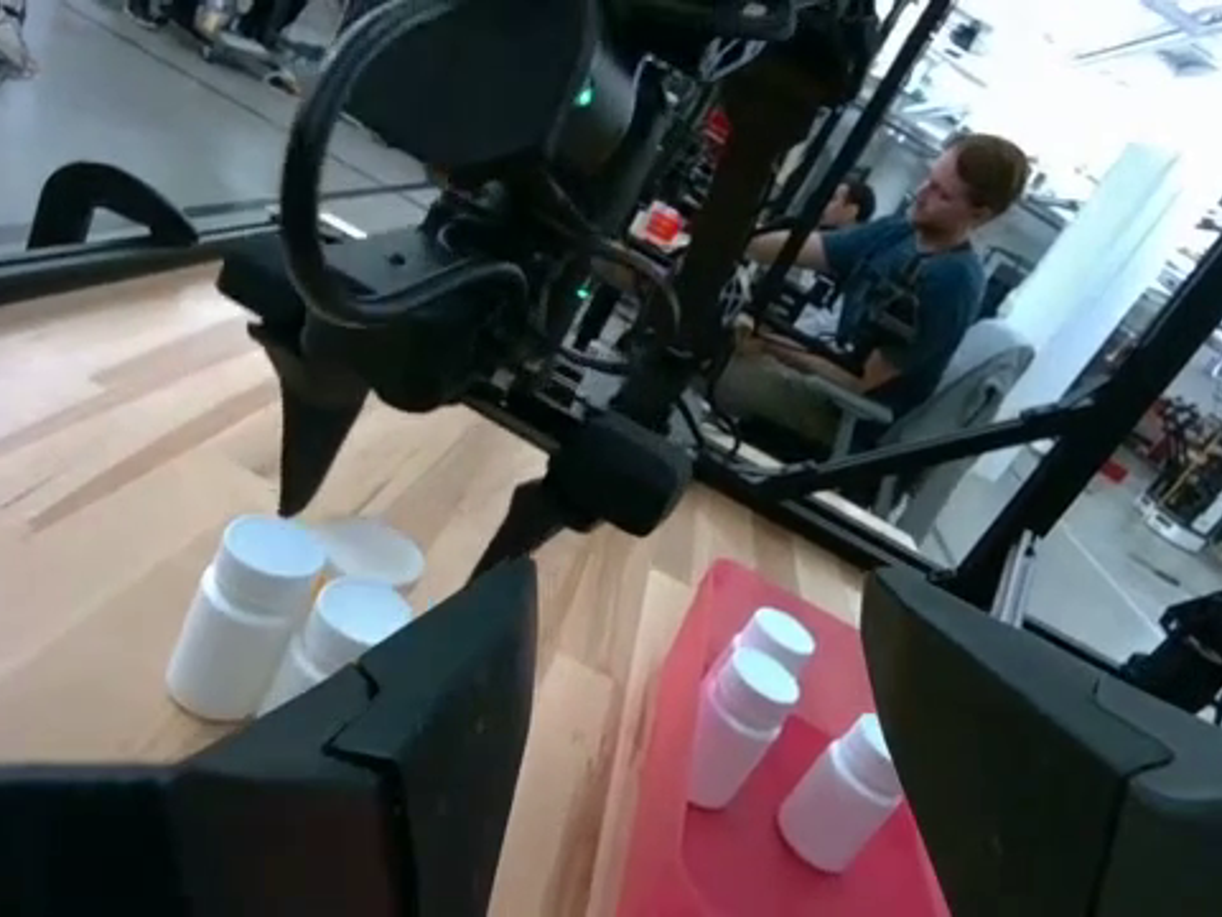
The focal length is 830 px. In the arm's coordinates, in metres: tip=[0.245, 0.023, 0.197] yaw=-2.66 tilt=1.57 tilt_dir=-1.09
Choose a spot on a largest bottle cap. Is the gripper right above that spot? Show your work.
Largest bottle cap: pixel (271, 559)
Spot straight below the gripper: below the picture
Gap right in the picture ≈ -0.090 m
Gap up in the picture ≈ 0.161 m
Picture right, in the arm's axes = (cos(yaw), sin(yaw)) = (cos(-2.66), sin(-2.66)) = (-0.886, -0.463)
Picture up, in the arm's axes = (-sin(yaw), cos(yaw)) = (0.463, -0.886)
Move = gap right × picture right + gap up × picture up = -0.090 × (-0.886, -0.463) + 0.161 × (0.463, -0.886) = (0.154, -0.101) m
Goal = tip + move = (0.245, 0.023) + (0.154, -0.101) = (0.399, -0.078) m
Distance to move = √(0.154² + (-0.101)²) = 0.184 m
Lined up (within 0.02 m)? 0.184 ≥ 0.02, so no
